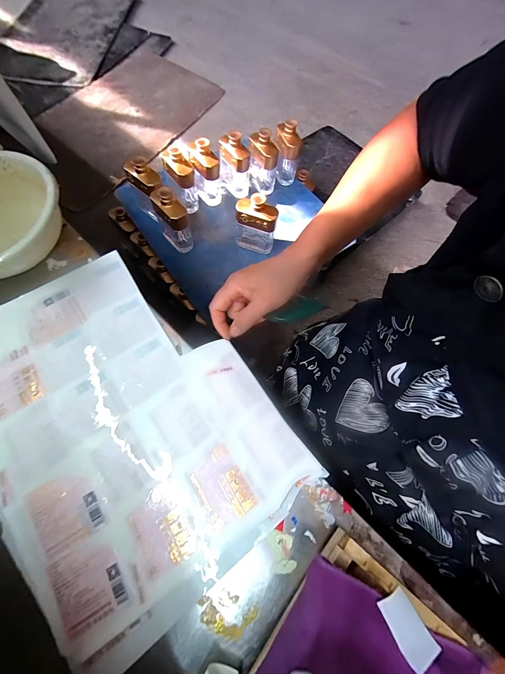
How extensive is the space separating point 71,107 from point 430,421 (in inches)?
75.27

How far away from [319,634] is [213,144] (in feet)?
5.81

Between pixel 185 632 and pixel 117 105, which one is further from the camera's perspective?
pixel 117 105

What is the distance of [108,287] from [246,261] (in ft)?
1.61

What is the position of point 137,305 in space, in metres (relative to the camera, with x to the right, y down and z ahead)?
(-0.154, -0.042, 0.349)

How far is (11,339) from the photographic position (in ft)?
1.08

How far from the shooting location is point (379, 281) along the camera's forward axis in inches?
44.73

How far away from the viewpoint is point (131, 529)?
27.9 cm

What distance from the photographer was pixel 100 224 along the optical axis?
1.07 metres

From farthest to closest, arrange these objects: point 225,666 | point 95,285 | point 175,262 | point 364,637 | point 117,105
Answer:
point 117,105 > point 175,262 > point 95,285 > point 225,666 > point 364,637

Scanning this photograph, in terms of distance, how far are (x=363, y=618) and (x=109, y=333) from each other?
1.264 ft

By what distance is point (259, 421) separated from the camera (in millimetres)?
313

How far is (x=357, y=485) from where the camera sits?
30.4cm

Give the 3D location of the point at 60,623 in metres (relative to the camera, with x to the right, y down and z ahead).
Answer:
(-0.186, 0.277, 0.253)

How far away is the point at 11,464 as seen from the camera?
11.18 inches

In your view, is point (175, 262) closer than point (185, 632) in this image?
No

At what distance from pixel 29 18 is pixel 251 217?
2.15 metres

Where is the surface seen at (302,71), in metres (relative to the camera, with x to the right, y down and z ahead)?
(0.327, -1.719, 1.694)

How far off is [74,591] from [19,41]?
2432 millimetres

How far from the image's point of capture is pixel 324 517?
28.2 centimetres

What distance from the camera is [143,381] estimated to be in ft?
1.06

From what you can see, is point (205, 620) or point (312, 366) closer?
point (205, 620)

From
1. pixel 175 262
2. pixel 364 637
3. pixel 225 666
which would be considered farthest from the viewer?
pixel 175 262
